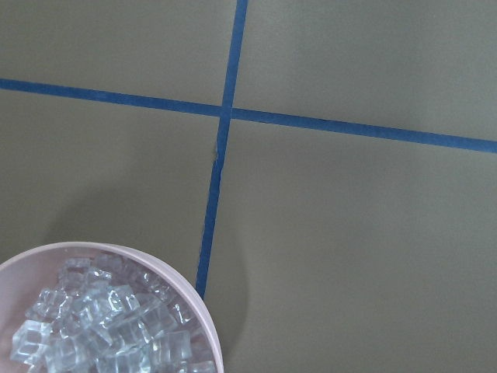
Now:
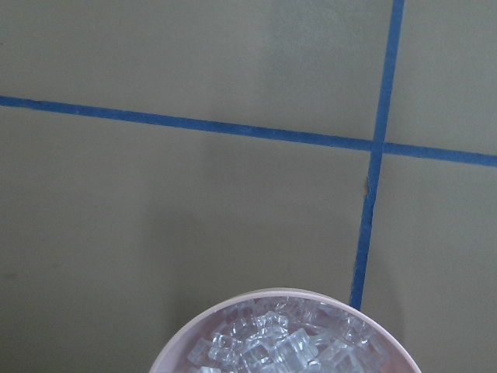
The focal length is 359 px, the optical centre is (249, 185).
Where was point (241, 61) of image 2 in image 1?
[96, 26]
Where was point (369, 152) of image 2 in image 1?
[216, 118]
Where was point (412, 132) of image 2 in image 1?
[259, 98]
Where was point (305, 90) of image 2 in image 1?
[157, 56]
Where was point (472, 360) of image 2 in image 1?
[314, 321]
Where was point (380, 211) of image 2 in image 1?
[228, 176]
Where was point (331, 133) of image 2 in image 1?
[182, 98]
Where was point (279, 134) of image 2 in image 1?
[132, 100]
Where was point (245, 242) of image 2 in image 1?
[100, 206]
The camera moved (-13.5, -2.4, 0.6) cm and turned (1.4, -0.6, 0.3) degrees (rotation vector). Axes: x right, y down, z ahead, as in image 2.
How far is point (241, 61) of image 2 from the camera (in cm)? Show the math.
In image 1: (96, 26)
Lens distortion: small
Without the rotation = (96, 26) rotated by (-1.4, 0.6, -0.3) degrees = (101, 38)
Shift in x = 101 − 241 = -140 px
Pixels from centre = 101 − 249 = -148 px
Depth = (focal length × move right − pixels from centre × move ahead) / shift = (359 × (-13.5) − (-148) × 0.6) / (-140) = (-4846.5 − (-88.8)) / (-140) = -4757.7 / (-140) = 34.0 cm
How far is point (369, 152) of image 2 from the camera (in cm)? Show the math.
In image 1: (216, 118)
Lens distortion: small
Without the rotation = (216, 118) rotated by (-1.4, 0.6, -0.3) degrees = (220, 127)
Shift in x = 220 − 369 = -149 px
Pixels from centre = 220 − 249 = -29 px
Depth = (focal length × move right − pixels from centre × move ahead) / shift = (359 × (-13.5) − (-29) × 0.6) / (-149) = (-4846.5 − (-17.4)) / (-149) = -4829.1 / (-149) = 32.4 cm
